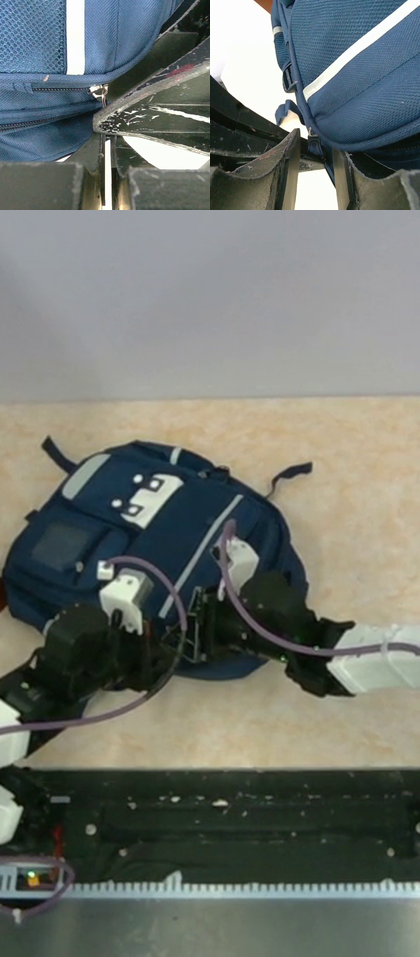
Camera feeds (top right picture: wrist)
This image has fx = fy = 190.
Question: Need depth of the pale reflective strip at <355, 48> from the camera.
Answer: The depth is 109 millimetres.

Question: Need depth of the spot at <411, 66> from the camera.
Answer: The depth is 87 millimetres.

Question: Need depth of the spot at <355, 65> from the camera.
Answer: The depth is 108 millimetres.

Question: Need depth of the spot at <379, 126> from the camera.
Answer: The depth is 90 millimetres.

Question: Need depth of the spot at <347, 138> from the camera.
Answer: The depth is 104 millimetres.

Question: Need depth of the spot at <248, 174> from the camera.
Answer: The depth is 65 millimetres.

